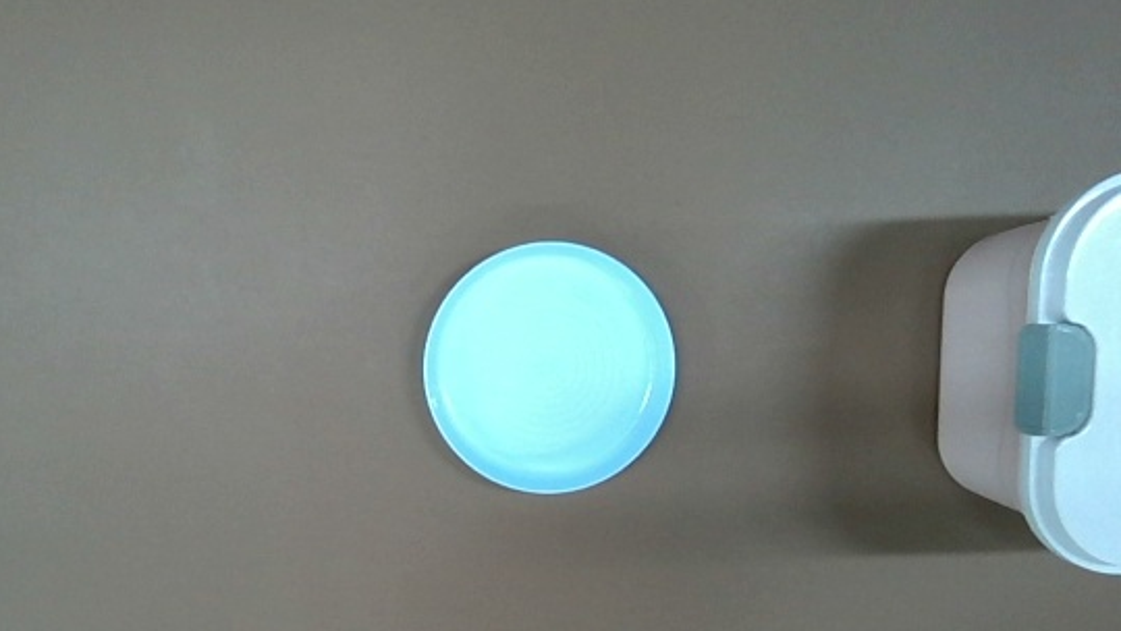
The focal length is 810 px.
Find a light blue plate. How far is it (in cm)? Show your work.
Position in the image: (551, 368)
Endpoints: (424, 367), (675, 367)
Size in the image = 675 - 424 = 251 px
True size ≈ 18.6 cm
Distance from the camera = focal length × true size / size in the image = 810 × 18.6 / 251 = 60.0 cm
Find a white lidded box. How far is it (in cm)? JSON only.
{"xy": [1057, 387], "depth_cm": 45.8}
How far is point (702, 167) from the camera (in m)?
0.596
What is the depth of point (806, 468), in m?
0.623
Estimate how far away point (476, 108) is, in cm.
58.9
